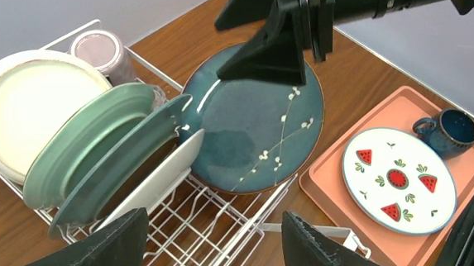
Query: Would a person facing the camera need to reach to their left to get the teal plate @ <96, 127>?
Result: no
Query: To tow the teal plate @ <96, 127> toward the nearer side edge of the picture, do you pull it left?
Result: yes
